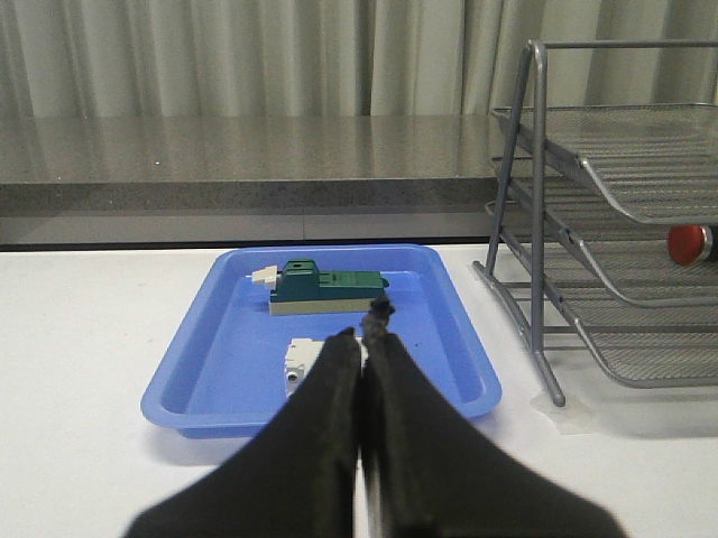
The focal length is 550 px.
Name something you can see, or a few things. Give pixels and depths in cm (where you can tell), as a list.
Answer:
- rack (606,225)
- tray (226,359): 49.4 cm

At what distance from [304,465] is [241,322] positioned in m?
0.50

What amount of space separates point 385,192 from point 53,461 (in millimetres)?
484

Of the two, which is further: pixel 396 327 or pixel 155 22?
pixel 155 22

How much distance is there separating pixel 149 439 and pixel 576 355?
364 mm

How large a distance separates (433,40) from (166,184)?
0.72 m

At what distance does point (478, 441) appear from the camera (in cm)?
7.6

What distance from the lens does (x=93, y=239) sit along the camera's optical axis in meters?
0.76

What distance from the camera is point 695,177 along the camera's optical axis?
45.5cm

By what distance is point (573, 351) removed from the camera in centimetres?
50.8

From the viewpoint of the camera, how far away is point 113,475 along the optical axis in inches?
14.73

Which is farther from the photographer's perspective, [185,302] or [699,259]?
[185,302]

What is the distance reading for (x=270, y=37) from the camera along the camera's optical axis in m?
1.21

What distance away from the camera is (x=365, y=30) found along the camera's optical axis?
120.0 centimetres

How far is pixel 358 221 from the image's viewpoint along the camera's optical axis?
29.83 inches

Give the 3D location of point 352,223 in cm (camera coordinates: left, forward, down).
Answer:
(1.0, 75.8, -2.8)

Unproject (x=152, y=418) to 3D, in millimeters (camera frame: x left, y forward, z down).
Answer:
(142, 377, 119)

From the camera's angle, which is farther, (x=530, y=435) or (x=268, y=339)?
(x=268, y=339)
